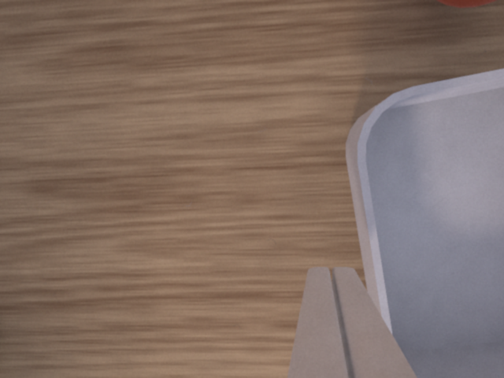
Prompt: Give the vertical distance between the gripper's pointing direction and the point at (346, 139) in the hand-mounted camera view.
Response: up 0.028 m

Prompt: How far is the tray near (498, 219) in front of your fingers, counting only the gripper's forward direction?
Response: 0.039 m

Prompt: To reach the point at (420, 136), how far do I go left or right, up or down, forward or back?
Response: right 0.039 m / up 0.031 m / forward 0.049 m

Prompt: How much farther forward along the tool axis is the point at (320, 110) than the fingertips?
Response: 0.057 m

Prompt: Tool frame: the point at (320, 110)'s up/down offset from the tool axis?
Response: up 0.040 m

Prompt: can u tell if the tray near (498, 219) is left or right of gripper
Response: right

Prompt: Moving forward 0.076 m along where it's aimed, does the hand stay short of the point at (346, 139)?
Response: no

